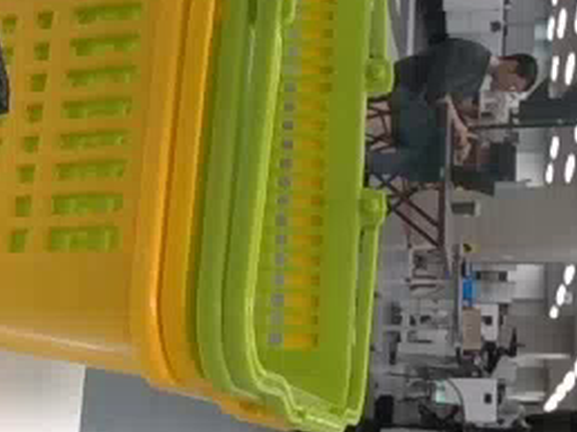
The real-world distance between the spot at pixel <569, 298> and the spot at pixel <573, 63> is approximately 2394 mm.
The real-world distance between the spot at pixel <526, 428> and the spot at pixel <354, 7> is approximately 4104 mm.
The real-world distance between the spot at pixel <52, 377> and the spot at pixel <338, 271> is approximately 219 mm.
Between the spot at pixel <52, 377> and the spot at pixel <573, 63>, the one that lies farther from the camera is the spot at pixel <573, 63>.
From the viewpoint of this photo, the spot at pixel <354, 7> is 579 mm away.
